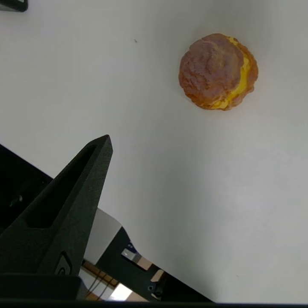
**Range to the bun @ (x=218, y=72) in cm?**
The bun @ (x=218, y=72) sits about 24.5 centimeters away.

**I'd like to know the distance between pixel (x=153, y=170) and the bun @ (x=218, y=72). Report lengths in cm.**
Roughly 14.6 centimeters.

**Along the viewing direction, how far away is pixel (x=106, y=80) in cm?**
It's roughly 33.0 centimeters from the lens.

